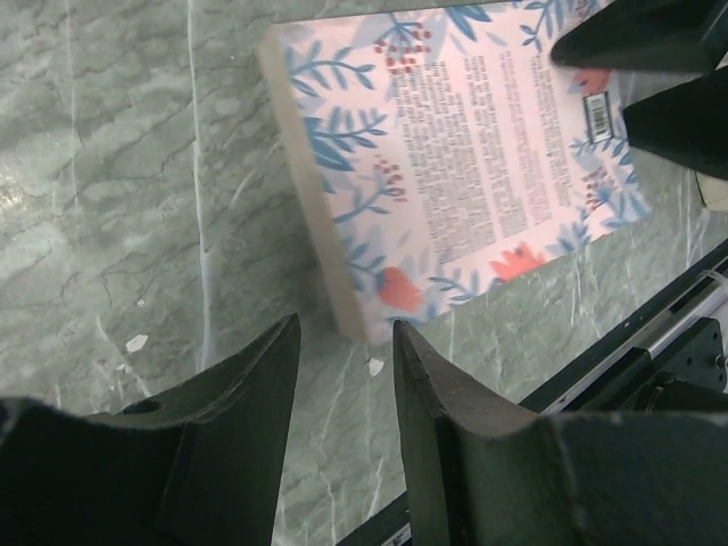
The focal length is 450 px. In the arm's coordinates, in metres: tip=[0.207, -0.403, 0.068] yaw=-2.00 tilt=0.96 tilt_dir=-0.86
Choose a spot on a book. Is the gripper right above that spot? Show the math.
Book: pixel (458, 162)
Where the gripper would land: (287, 311)
Error right in the picture ≈ 0.070 m
Error up in the picture ≈ 0.067 m
Picture right, in the arm's axes = (cos(yaw), sin(yaw)) = (cos(-2.00), sin(-2.00)) = (-0.416, -0.909)
Picture up, in the arm's axes = (-sin(yaw), cos(yaw)) = (0.909, -0.416)
Move = error right * picture right + error up * picture up = 0.070 * (-0.416, -0.909) + 0.067 * (0.909, -0.416) = (0.032, -0.092) m
New position = tip + move = (0.207, -0.403) + (0.032, -0.092) = (0.239, -0.495) m
Distance to move = sqrt(0.032^2 + (-0.092)^2) = 0.097 m
Lined up (within 0.02 m)? 0.097 >= 0.02, so no
